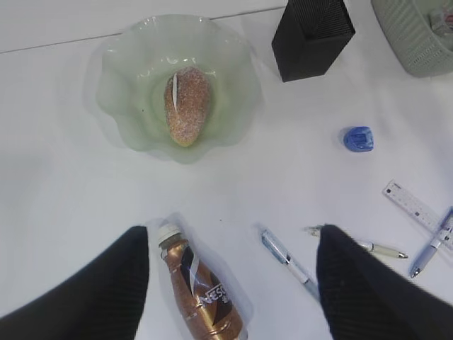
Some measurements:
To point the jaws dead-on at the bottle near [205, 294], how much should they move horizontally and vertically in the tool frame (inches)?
1.1 inches left / 8.4 inches down.
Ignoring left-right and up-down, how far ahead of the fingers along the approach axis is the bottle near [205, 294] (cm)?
21.3 centimetres.
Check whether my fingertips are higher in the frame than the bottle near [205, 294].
Yes.
